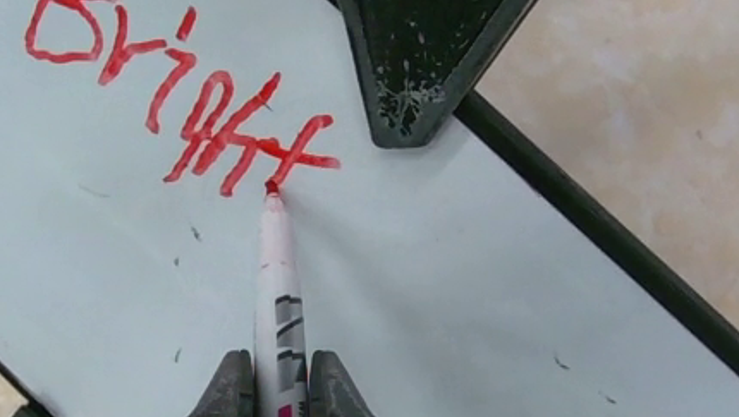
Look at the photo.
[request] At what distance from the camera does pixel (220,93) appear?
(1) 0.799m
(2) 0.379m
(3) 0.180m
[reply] (3) 0.180m
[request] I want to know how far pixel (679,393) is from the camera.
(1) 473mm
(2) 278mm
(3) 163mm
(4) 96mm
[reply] (3) 163mm
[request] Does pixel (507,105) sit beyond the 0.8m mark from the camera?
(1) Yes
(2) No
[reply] (2) No
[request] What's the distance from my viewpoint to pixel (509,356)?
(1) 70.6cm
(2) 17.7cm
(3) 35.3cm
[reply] (2) 17.7cm
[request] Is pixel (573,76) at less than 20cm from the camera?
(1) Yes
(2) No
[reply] (2) No
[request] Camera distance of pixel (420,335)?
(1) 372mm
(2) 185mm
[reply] (2) 185mm
